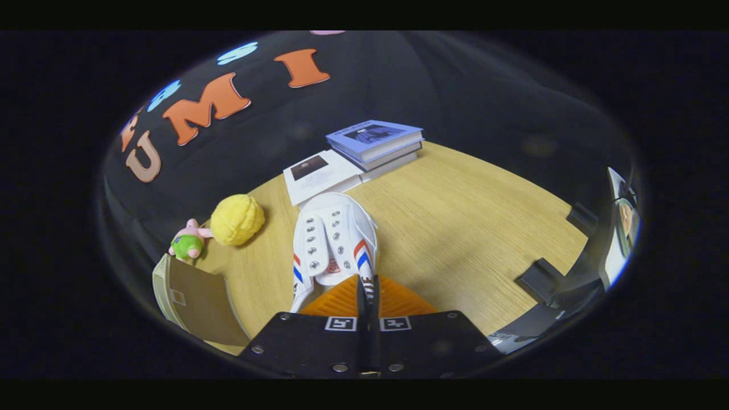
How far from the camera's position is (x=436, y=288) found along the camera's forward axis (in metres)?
0.148

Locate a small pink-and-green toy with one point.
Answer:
(188, 242)

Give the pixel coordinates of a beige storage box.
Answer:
[193, 302]

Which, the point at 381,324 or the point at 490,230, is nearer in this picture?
the point at 381,324

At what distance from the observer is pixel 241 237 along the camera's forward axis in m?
0.257

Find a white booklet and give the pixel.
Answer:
[319,174]

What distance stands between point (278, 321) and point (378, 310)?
2.32 inches

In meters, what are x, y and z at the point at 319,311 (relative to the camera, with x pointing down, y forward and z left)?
(0.067, 0.080, 0.023)

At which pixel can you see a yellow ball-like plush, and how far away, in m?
[238, 218], 0.243 m

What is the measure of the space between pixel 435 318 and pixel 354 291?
2.47 inches

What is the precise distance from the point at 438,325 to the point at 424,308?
0.025 metres

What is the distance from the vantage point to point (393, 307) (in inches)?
3.23

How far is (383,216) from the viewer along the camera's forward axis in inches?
9.94

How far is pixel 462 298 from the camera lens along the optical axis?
0.419 feet

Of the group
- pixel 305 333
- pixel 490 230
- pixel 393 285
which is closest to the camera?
pixel 305 333

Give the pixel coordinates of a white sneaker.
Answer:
[334,239]

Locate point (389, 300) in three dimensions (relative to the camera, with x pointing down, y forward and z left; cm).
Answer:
(6.5, 9.1, -2.3)

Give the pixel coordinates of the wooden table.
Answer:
[473, 228]

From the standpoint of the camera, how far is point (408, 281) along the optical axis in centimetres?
16.4

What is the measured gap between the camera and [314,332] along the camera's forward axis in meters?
0.055

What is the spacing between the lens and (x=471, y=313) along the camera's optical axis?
11.1cm

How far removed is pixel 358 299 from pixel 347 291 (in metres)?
0.014

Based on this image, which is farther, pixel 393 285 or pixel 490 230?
pixel 490 230
